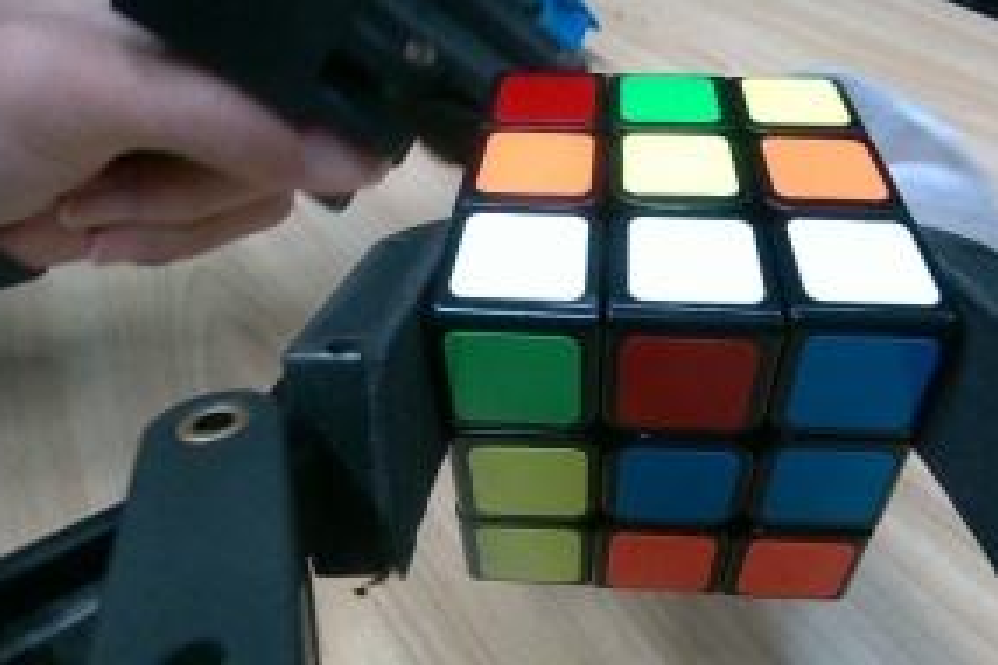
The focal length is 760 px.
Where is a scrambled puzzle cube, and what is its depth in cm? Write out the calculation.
Position in the image: (695, 323)
Edges: (435, 327), (949, 342)
Size in the image = sqrt((949 - 435)**2 + (342 - 327)**2) = 514 px
Actual size ~ 4.8 cm
Depth = focal length * actual size / size in the image = 760 * 4.8 / 514 = 7.1 cm
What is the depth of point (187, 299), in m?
0.26
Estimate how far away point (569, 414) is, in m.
0.08
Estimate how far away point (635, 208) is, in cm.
8.1
